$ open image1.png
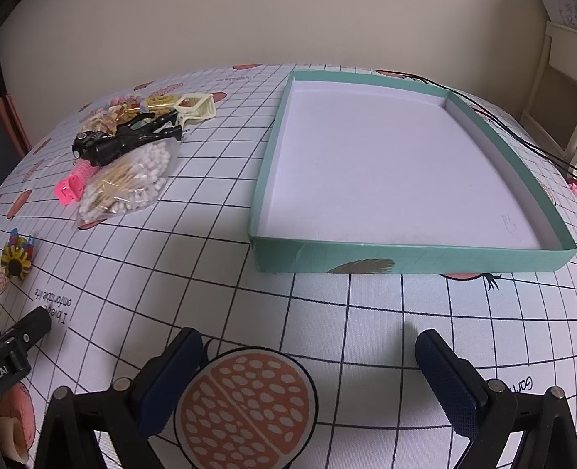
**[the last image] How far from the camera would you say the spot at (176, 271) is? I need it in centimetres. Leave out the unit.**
14.0

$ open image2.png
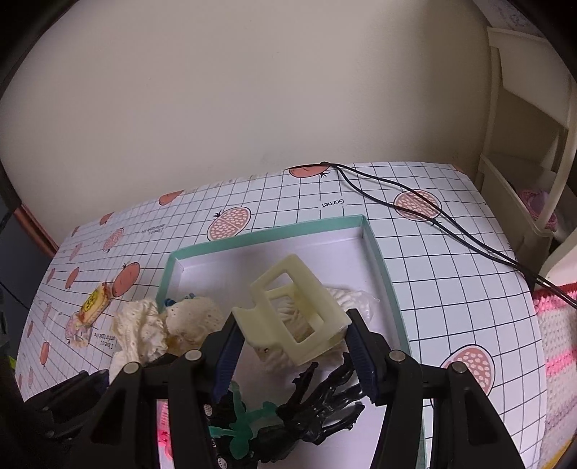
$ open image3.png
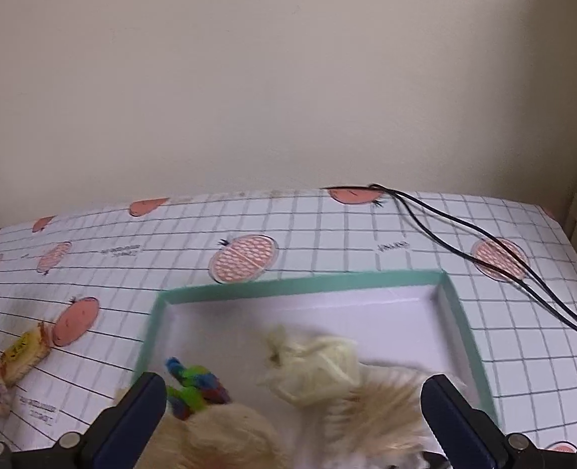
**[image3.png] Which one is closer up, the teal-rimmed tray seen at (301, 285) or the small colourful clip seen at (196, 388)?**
small colourful clip

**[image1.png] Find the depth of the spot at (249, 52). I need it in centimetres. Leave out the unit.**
46.4

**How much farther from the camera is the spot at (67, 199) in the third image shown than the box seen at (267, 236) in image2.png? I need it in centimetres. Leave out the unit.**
26.5

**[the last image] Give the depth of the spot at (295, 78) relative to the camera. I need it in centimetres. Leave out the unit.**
34.3

